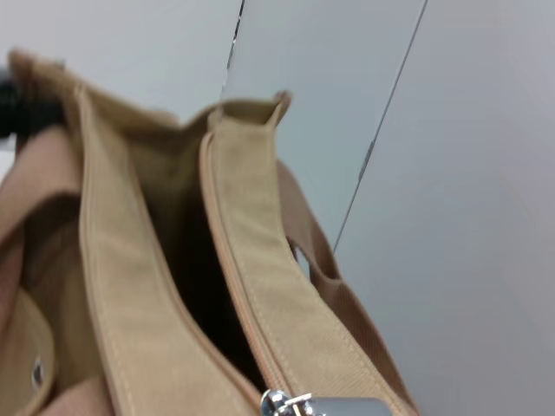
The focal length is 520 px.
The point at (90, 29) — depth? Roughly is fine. 79 cm
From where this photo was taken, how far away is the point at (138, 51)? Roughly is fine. 83 cm
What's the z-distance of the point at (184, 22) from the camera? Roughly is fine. 84 cm
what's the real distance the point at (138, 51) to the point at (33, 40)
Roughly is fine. 15 cm
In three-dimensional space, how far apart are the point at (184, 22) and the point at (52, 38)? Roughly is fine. 20 cm
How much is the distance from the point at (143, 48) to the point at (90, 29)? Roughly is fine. 8 cm
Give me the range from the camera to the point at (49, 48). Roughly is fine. 77 cm
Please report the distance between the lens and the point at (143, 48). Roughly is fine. 83 cm
